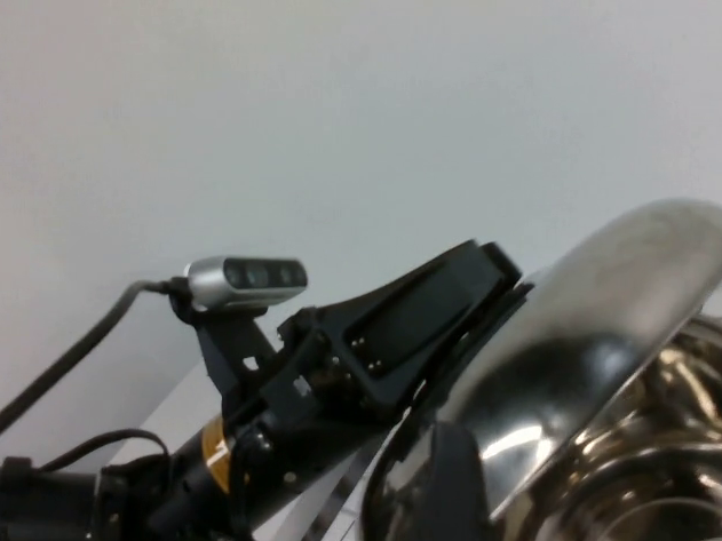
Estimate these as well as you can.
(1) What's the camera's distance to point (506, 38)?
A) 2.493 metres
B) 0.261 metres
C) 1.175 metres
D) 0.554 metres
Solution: D
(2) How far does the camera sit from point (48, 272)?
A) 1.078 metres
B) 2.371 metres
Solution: A
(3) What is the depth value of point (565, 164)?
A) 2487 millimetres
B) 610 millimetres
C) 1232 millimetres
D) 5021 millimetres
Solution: B
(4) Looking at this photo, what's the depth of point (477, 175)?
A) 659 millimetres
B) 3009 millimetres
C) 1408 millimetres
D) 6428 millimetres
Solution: A
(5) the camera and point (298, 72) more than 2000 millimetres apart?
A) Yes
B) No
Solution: B
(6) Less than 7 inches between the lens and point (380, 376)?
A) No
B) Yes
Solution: A
